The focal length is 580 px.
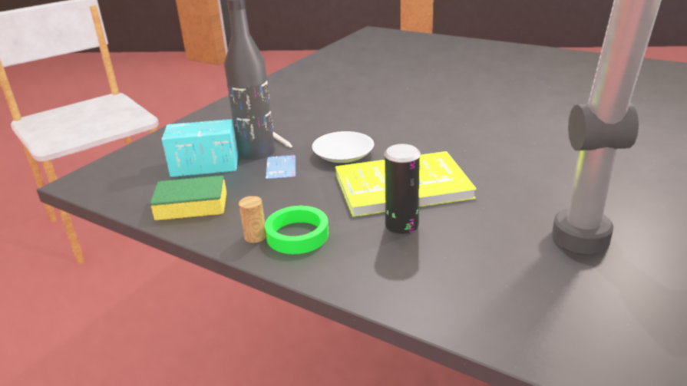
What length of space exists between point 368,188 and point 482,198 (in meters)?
0.194

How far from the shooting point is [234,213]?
982mm

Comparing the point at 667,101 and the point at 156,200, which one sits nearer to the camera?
the point at 156,200

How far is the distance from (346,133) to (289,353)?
84.4 cm

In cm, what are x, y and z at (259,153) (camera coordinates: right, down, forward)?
(-16.6, -7.7, 114.6)

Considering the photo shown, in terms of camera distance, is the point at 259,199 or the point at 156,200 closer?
the point at 259,199

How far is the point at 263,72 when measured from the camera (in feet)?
3.564

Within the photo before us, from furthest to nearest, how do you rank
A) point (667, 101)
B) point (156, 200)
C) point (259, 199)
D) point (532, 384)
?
point (667, 101) → point (156, 200) → point (259, 199) → point (532, 384)

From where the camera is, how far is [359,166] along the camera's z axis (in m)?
1.064

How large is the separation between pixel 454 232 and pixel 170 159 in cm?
54.2

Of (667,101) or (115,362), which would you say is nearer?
(667,101)

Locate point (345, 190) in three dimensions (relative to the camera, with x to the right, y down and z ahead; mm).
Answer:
(4, -4, 993)

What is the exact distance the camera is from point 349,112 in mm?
1334

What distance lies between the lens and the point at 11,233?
7.852 ft

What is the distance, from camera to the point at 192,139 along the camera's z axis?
1072 millimetres

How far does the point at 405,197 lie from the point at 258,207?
0.222 metres

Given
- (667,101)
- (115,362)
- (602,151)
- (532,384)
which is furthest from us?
(115,362)

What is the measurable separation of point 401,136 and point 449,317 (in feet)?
1.775

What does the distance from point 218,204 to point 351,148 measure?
31.5 centimetres

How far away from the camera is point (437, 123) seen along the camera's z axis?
4.122 ft

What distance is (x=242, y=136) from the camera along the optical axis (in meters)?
1.130

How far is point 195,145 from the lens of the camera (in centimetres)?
107.9

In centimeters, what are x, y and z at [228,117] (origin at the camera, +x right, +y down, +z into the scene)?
(-26.5, -17.5, 134.5)
